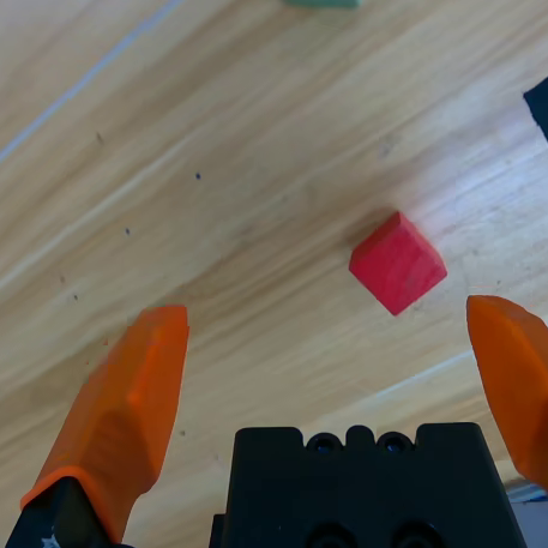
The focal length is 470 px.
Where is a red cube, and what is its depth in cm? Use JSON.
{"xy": [393, 263], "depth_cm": 26.5}
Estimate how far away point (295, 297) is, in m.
0.327
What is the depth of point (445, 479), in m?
0.069
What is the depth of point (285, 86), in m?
0.281
